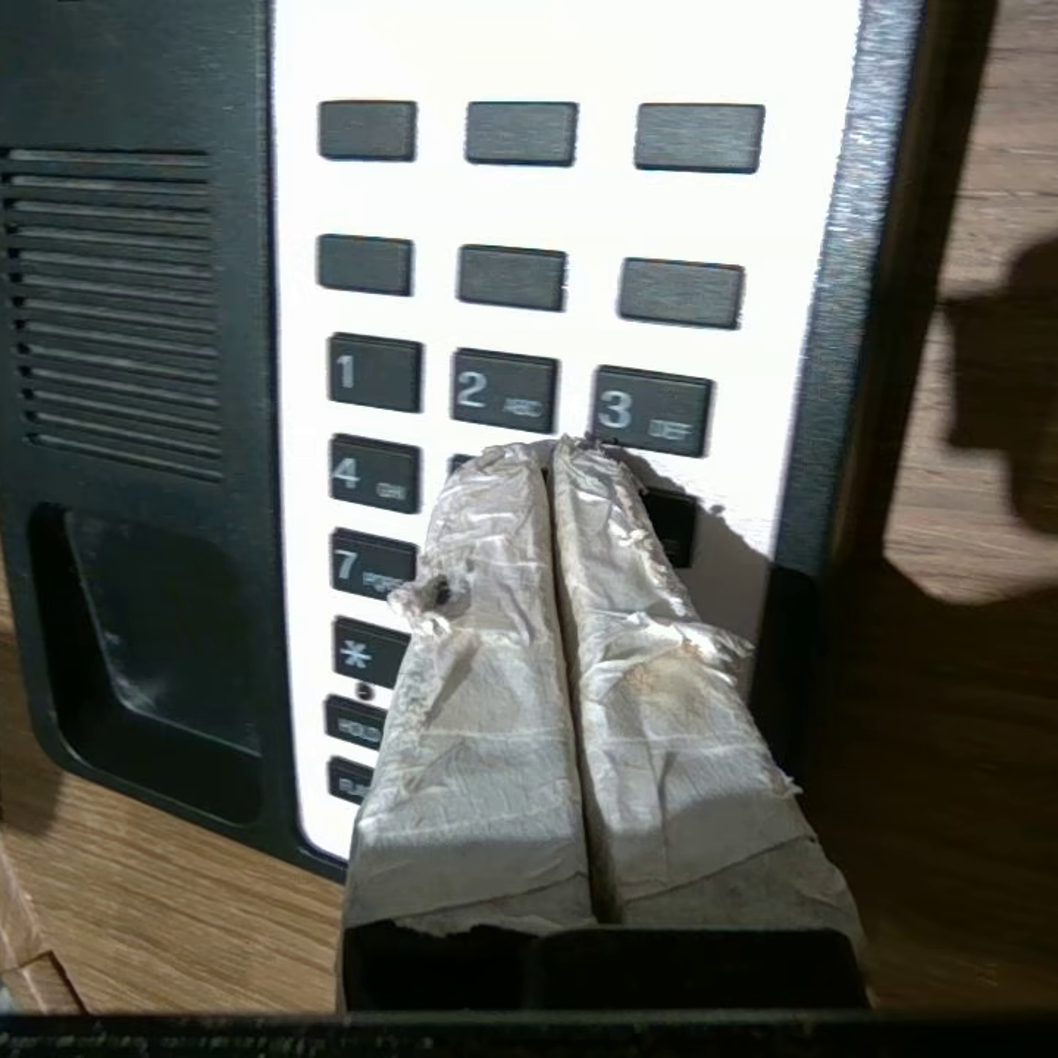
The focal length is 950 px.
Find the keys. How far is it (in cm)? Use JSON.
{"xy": [517, 396], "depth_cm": 12.6}
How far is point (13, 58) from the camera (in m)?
0.147
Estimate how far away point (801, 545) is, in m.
0.115
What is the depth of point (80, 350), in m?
0.160
